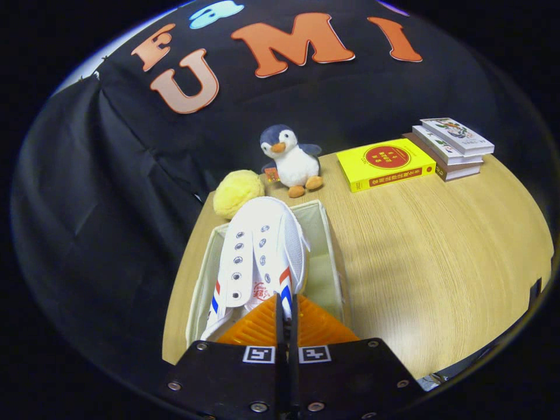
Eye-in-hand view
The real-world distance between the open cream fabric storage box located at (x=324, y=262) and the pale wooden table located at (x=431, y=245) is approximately 0.22 m.
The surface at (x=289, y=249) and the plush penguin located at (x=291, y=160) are 0.40 m apart.
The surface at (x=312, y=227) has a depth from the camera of 0.30 m.
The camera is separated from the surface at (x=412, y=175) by 0.42 m.
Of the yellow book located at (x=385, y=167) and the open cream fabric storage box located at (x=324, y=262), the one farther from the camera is the yellow book.
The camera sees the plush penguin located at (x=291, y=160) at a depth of 0.50 m.
